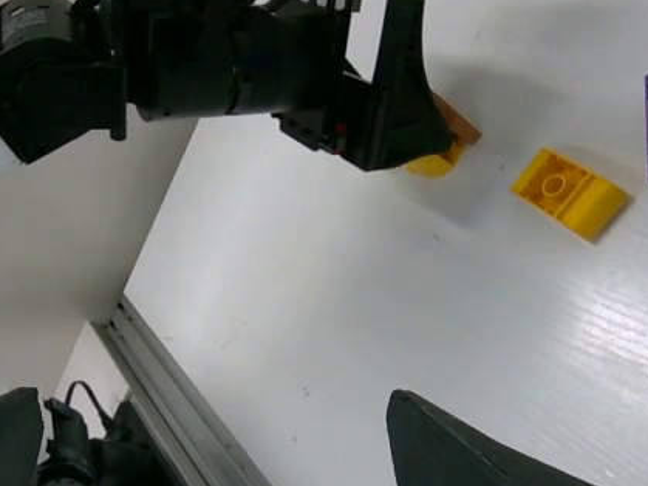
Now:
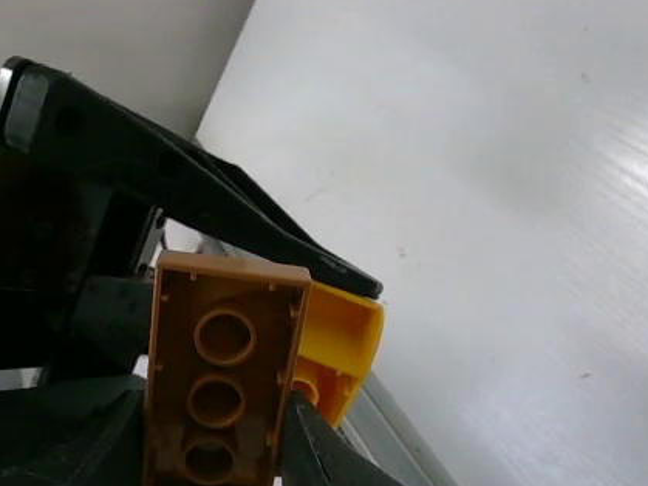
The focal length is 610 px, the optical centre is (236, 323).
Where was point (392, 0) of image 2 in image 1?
[285, 176]
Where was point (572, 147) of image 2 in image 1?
[435, 293]
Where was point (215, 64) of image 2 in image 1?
[142, 228]
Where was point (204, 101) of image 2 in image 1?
[133, 260]
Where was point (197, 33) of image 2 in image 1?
[124, 202]
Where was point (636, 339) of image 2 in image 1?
hidden
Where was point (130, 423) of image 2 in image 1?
on the gripper
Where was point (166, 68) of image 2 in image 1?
[96, 233]
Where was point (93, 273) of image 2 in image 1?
out of view
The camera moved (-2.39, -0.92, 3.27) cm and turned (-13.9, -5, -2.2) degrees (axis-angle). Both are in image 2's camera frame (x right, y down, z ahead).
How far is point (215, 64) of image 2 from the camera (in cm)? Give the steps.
Same point in image 1: (142, 228)
Lens distortion: small
Without the rotation = (142, 228) rotated by (13.9, 5, 2.2) degrees = (198, 66)
Disparity in x = 198 − 215 = -17 px
Pixels from centre = 198 − 236 = -38 px
Depth = (focal length × move right − pixels from centre × move ahead) ÷ disparity = (610 × (-2.39) − (-38) × 3.27) ÷ (-17) = (-1457.9 − (-124.26)) ÷ (-17) = -1333.64 ÷ (-17) = 78.4 cm
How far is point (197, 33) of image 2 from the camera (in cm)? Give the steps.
Same point in image 1: (124, 202)
Lens distortion: small
Without the rotation = (124, 202) rotated by (13.9, 5, 2.2) degrees = (180, 36)
Disparity in x = 180 − 197 = -17 px
Pixels from centre = 180 − 236 = -56 px
Depth = (focal length × move right − pixels from centre × move ahead) ÷ disparity = (610 × (-2.39) − (-56) × 3.27) ÷ (-17) = (-1457.9 − (-183.12)) ÷ (-17) = -1274.78 ÷ (-17) = 75.0 cm
